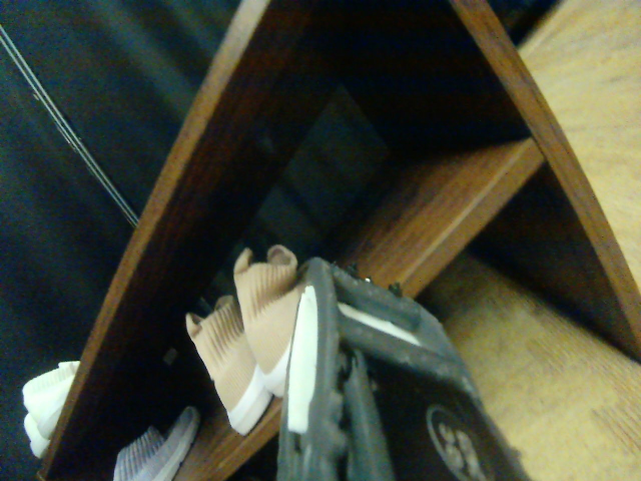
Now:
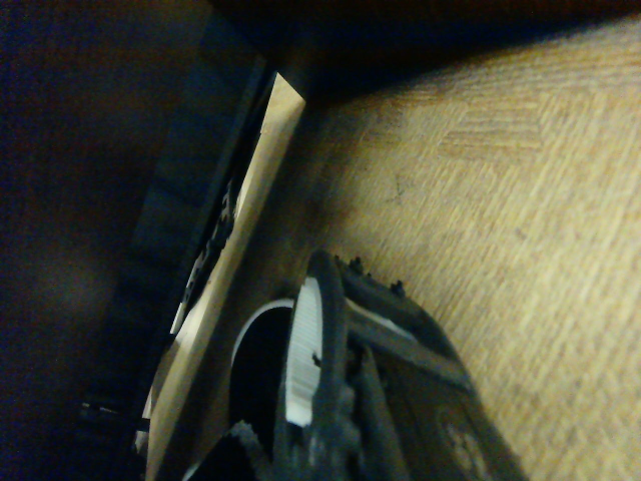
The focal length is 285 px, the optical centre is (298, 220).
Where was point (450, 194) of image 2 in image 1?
[525, 367]
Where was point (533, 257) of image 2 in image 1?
[543, 412]
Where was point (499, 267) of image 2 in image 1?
[531, 409]
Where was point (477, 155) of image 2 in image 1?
[543, 359]
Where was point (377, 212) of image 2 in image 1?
[485, 348]
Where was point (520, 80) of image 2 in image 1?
[574, 340]
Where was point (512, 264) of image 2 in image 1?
[535, 410]
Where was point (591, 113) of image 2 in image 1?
[587, 376]
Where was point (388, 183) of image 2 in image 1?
[496, 337]
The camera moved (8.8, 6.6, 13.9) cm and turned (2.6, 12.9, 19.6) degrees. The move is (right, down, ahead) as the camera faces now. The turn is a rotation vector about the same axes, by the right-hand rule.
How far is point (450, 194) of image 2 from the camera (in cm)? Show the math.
Match in image 1: (525, 367)
Lens distortion: small
Without the rotation = (525, 367) rotated by (-2.6, -12.9, -19.6) degrees = (470, 296)
Disparity in y = 296 - 194 = 102 px
Pixels from centre = 296 - 220 = 76 px
Depth = (focal length × move down - pixels from centre × move ahead) / disparity = (285 × 6.6 - 76 × 13.9) / 102 = (1881 - 1056.4) / 102 = 824.6 / 102 = 8.1 cm
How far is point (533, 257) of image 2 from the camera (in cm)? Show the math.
Match in image 1: (543, 412)
Lens distortion: small
Without the rotation = (543, 412) rotated by (-2.6, -12.9, -19.6) degrees = (495, 326)
Disparity in y = 326 - 257 = 69 px
Pixels from centre = 326 - 220 = 106 px
Depth = (focal length × move down - pixels from centre × move ahead) / disparity = (285 × 6.6 - 106 × 13.9) / 69 = (1881 - 1473.4) / 69 = 407.6 / 69 = 5.9 cm
